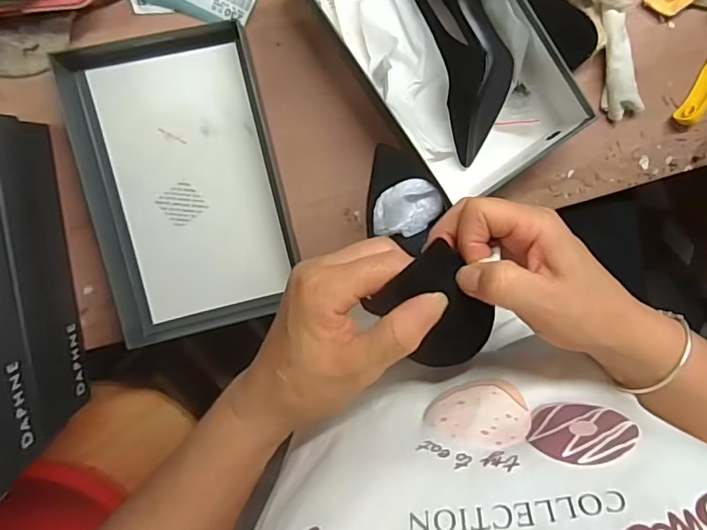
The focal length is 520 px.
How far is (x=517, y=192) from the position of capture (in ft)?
1.932

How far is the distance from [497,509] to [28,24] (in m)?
0.600

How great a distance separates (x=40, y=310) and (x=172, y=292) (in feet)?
0.372

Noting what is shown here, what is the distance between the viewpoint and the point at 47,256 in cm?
57.7

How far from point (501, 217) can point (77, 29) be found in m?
0.506

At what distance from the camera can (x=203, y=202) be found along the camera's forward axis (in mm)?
593

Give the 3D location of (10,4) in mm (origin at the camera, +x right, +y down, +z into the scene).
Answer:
(-310, -243, 502)

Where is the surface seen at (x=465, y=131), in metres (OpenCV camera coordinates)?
(0.120, -0.143, 0.529)

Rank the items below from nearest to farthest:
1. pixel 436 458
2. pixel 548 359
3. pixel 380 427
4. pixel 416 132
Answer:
pixel 436 458
pixel 380 427
pixel 548 359
pixel 416 132

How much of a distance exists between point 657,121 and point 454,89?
0.873ft

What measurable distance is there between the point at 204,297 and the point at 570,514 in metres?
0.461

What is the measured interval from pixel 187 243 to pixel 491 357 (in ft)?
1.221

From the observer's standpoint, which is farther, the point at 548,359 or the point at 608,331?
the point at 548,359

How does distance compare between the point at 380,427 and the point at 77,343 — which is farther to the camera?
the point at 77,343

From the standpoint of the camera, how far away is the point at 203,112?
0.573 meters

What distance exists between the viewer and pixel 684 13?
0.533 metres

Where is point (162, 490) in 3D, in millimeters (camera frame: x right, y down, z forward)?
(-99, 117, 324)

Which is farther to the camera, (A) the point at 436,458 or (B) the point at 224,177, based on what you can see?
(B) the point at 224,177

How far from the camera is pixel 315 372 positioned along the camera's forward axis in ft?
0.920

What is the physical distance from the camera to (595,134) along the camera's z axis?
1.860ft

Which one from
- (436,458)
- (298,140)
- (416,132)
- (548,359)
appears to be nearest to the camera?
(436,458)

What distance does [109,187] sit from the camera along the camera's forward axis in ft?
1.928

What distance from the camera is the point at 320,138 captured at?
583 mm
